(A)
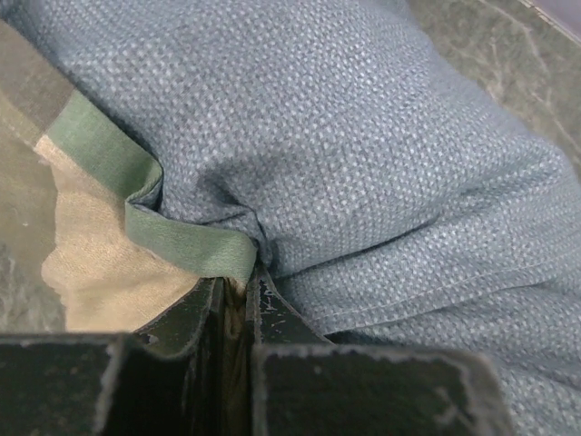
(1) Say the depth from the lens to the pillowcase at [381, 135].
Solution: 4.9 inches.
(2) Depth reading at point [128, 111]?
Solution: 4.7 inches.
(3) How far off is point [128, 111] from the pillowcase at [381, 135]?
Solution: 3.2 inches.
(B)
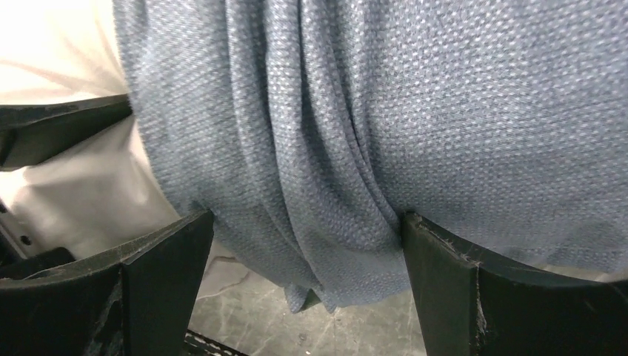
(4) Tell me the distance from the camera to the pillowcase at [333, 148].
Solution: 4.3 inches.
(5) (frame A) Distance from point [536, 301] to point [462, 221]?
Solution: 1.4 inches.
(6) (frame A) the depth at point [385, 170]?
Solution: 4.9 inches.
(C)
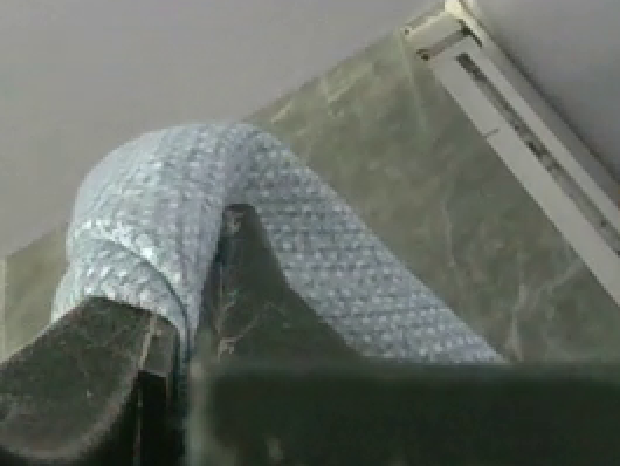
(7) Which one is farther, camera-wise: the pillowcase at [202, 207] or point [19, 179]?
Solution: Point [19, 179].
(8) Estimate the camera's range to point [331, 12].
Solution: 27.1 inches.
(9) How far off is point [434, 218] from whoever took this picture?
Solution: 25.6 inches.
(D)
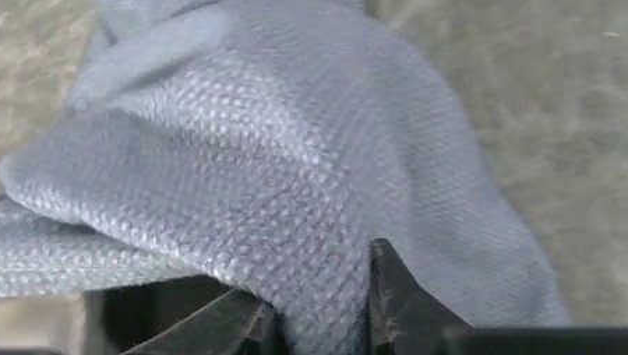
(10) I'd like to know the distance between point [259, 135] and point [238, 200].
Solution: 0.8 inches.
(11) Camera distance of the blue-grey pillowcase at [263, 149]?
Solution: 5.7 inches.
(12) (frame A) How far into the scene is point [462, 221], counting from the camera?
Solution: 5.2 inches.
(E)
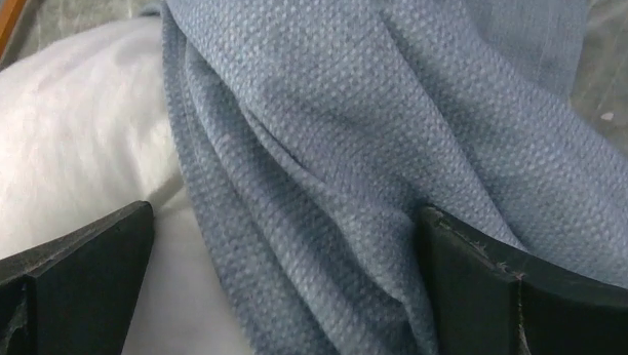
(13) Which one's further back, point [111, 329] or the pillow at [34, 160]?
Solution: The pillow at [34, 160].
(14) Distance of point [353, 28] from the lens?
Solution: 4.8 inches.
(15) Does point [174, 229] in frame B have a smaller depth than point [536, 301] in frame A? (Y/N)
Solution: Y.
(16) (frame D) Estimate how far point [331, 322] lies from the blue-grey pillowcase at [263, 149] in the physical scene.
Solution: 1.9 inches.
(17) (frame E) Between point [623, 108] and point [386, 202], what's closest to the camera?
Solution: Point [386, 202].
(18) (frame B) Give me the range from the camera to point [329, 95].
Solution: 4.1 inches.
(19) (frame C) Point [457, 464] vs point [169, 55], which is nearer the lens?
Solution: Point [457, 464].
